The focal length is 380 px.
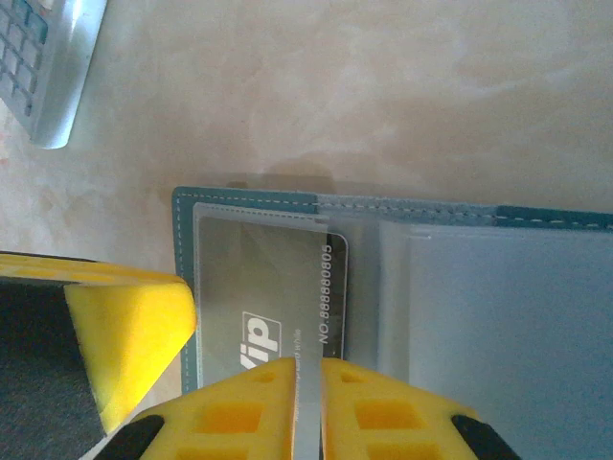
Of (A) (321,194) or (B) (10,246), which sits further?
(B) (10,246)

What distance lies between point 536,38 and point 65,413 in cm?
12.4

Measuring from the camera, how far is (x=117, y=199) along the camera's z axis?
159 millimetres

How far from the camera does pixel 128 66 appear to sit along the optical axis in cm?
14.4

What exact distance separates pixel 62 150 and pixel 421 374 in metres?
0.184

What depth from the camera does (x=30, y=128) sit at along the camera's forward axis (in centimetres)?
15.8

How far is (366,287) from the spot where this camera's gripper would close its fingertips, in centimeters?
2.6

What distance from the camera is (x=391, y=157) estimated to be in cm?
9.4

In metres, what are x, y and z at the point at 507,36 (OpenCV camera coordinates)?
(0.042, -0.041, 0.077)

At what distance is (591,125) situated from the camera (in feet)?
0.236

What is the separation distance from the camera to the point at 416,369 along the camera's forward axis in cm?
8.4

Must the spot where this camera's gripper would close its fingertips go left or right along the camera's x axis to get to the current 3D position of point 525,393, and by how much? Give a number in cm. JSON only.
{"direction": "right", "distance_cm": 4.3}

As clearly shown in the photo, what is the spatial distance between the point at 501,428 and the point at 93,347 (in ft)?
0.290

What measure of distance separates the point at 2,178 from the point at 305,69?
21.1cm

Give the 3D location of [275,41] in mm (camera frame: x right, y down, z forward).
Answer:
(-9, -55, 107)

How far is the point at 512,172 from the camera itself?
8.0cm

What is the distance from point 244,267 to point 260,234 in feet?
0.040

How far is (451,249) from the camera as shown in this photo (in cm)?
7.7

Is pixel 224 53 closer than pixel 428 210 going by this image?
No

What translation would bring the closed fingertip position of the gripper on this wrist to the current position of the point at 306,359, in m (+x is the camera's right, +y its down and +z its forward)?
(-0.001, 0.000, 0.012)

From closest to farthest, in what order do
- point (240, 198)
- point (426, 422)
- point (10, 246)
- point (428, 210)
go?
point (426, 422) → point (428, 210) → point (240, 198) → point (10, 246)

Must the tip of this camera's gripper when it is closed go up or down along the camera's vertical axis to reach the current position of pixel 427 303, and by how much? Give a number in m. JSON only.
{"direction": "up", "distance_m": 0.021}

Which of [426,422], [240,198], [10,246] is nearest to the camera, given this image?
[426,422]

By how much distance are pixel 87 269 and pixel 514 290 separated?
11.0 cm

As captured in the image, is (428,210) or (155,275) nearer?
(428,210)

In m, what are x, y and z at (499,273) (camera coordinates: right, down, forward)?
(0.037, 0.008, 0.072)

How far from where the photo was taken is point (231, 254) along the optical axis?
0.384 feet
